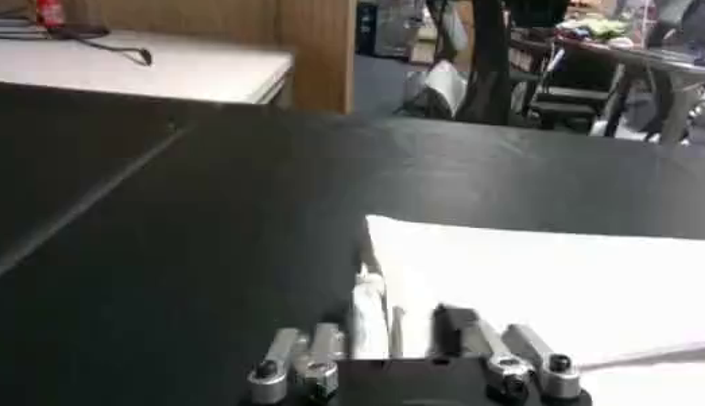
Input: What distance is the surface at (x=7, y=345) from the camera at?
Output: 20.3 cm
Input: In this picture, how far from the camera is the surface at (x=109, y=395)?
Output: 18.2 cm
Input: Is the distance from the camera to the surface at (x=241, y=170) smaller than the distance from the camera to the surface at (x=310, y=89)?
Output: yes
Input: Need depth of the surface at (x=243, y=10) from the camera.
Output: 126.7 cm
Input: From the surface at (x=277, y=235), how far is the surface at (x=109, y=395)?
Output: 13.0 cm
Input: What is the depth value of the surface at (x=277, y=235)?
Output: 28.8 cm
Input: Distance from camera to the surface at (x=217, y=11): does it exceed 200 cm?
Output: no
